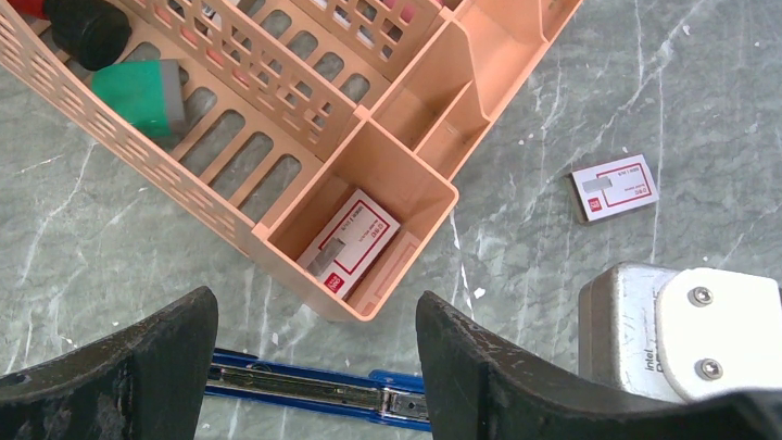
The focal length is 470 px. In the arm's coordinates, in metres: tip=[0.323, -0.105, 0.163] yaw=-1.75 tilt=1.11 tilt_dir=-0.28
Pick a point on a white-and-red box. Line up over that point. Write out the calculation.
White-and-red box: pixel (350, 242)
Where the gripper would land: (276, 320)
Gap right in the picture ≈ 0.043 m
Gap up in the picture ≈ 0.049 m
Picture right, in the arm's axes = (cos(yaw), sin(yaw)) = (cos(-1.75), sin(-1.75)) = (-0.178, -0.984)
Picture up, in the arm's axes = (-sin(yaw), cos(yaw)) = (0.984, -0.178)
Move = gap right × picture right + gap up × picture up = 0.043 × (-0.178, -0.984) + 0.049 × (0.984, -0.178) = (0.041, -0.051) m
Goal = tip + move = (0.323, -0.105) + (0.041, -0.051) = (0.364, -0.156) m
Length of the move = √(0.041² + (-0.051)²) = 0.065 m
Lined up before the move (within 0.02 m)? 0.065 ≥ 0.02, so no
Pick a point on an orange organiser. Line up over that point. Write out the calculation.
Orange organiser: pixel (445, 58)
Where the gripper would land: (276, 320)
Gap right in the picture ≈ 0.089 m
Gap up in the picture ≈ 0.153 m
Picture right, in the arm's axes = (cos(yaw), sin(yaw)) = (cos(-1.75), sin(-1.75)) = (-0.178, -0.984)
Picture up, in the arm's axes = (-sin(yaw), cos(yaw)) = (0.984, -0.178)
Move = gap right × picture right + gap up × picture up = 0.089 × (-0.178, -0.984) + 0.153 × (0.984, -0.178) = (0.135, -0.115) m
Goal = tip + move = (0.323, -0.105) + (0.135, -0.115) = (0.458, -0.220) m
Length of the move = √(0.135² + (-0.115)²) = 0.177 m
Lined up before the move (within 0.02 m)? 0.177 ≥ 0.02, so no
